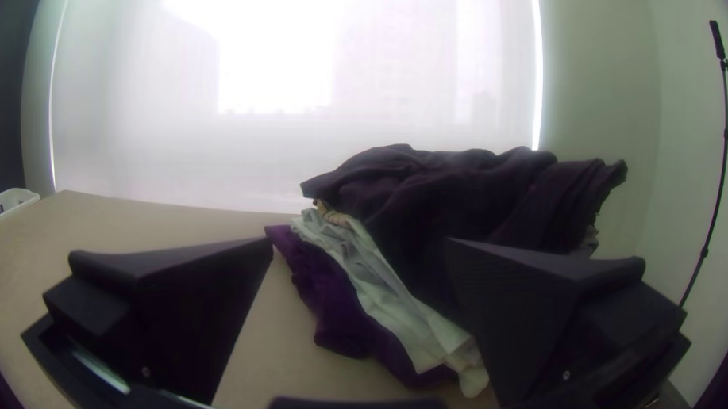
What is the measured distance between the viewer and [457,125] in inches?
25.64

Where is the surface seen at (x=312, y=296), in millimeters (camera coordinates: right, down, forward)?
(-56, 102, 287)

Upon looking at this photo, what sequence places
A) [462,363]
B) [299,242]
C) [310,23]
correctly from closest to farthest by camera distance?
1. [462,363]
2. [299,242]
3. [310,23]

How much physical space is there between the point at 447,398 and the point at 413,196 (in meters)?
0.170

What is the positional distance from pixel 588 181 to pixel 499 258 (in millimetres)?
125

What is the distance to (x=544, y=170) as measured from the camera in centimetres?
15.2

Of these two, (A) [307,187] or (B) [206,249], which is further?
(A) [307,187]

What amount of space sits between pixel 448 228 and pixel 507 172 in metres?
0.055

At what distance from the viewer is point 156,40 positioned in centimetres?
49.7

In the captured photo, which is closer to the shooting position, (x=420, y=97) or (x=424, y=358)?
(x=424, y=358)

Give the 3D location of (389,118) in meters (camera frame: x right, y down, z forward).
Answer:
(0.062, -0.208, 0.636)

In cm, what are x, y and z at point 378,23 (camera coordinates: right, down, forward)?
(3.7, -43.7, 55.6)

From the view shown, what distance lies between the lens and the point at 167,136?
595mm

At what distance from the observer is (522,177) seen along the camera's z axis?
157 millimetres

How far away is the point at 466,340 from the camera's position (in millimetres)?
145

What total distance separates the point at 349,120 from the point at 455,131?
10.70 inches

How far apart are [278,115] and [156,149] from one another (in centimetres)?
39.5

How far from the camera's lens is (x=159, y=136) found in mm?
593

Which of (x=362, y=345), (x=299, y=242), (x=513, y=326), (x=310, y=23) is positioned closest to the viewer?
(x=513, y=326)

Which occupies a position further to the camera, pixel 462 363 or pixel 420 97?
pixel 420 97

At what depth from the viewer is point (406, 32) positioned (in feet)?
1.863

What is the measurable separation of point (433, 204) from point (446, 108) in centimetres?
54.7

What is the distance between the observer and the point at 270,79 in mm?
580
